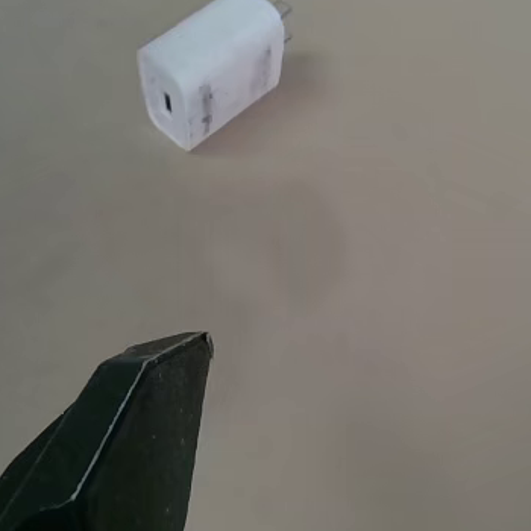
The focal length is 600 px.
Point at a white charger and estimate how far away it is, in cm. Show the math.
Pixel: (214, 64)
Edge pixels: (186, 18), (249, 104)
Size in the image = sqrt((249 - 186)**2 + (104 - 18)**2) = 107 px
Actual size ~ 3.8 cm
Distance = focal length * actual size / size in the image = 600 * 3.8 / 107 = 21.3 cm
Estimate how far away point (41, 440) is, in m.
0.064
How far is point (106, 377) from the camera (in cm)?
7.3
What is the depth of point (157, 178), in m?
0.220
